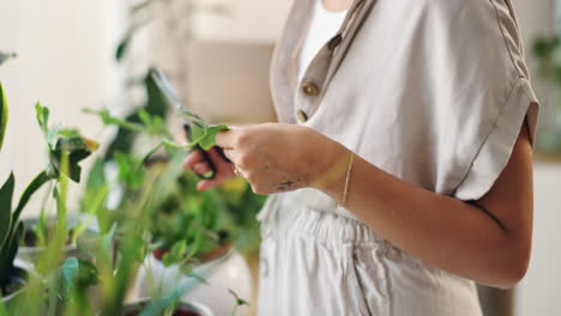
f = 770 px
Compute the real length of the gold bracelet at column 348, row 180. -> 5.8 cm
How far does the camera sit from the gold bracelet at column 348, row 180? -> 80.7 cm
